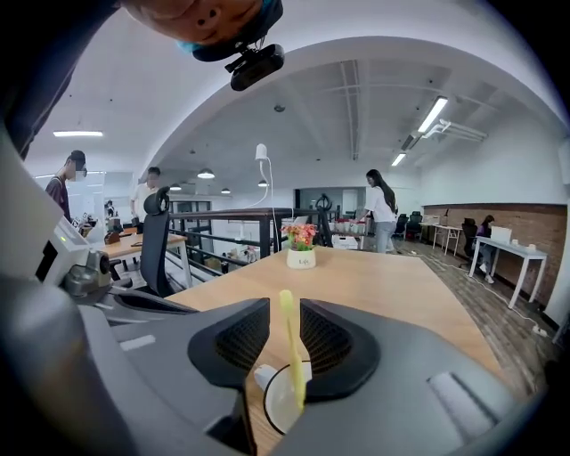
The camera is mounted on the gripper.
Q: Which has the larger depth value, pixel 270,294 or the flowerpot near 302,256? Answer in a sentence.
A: The flowerpot near 302,256 is the farther one.
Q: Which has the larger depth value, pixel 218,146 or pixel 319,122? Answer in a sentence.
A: Pixel 218,146 is the farther one.
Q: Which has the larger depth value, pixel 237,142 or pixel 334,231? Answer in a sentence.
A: Pixel 237,142 is the farther one.
